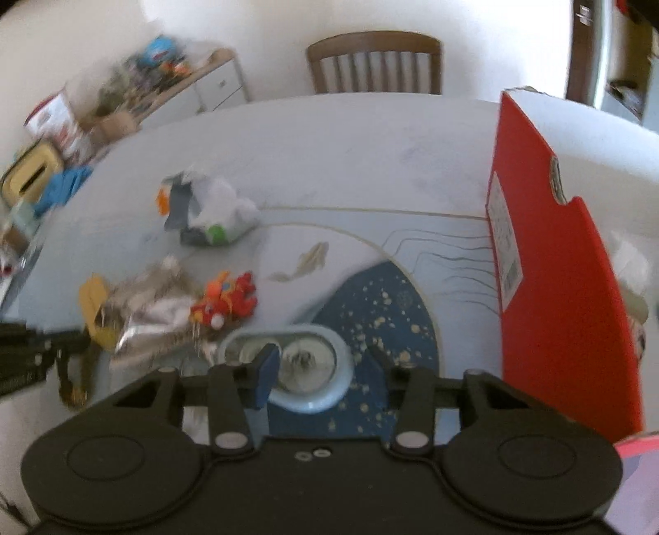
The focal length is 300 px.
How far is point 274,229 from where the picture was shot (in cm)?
26.0

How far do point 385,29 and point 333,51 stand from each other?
208 mm

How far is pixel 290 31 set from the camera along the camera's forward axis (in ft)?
2.729

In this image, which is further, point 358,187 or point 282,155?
point 282,155

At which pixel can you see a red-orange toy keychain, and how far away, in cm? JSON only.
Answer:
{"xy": [231, 303], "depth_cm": 20.1}

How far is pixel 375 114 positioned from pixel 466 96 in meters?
0.834

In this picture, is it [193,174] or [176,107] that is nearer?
[193,174]

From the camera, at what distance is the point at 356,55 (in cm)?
83.1

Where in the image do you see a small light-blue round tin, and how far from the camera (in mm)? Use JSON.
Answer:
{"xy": [307, 401], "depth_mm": 158}

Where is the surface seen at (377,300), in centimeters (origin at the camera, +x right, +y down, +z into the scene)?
(3.6, 1.3, 19.9)

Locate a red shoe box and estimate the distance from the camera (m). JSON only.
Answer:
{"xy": [564, 268], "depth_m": 0.091}

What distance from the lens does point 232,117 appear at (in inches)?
18.02

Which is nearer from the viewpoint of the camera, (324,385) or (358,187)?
(324,385)

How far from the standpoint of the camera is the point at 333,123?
0.366m

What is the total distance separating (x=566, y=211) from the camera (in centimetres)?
8.8

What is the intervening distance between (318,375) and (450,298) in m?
0.099

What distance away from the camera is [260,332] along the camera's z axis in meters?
0.183

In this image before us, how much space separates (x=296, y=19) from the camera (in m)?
0.787

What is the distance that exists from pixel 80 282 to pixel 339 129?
369mm

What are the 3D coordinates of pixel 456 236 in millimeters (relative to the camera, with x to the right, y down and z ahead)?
(104, -35, 219)
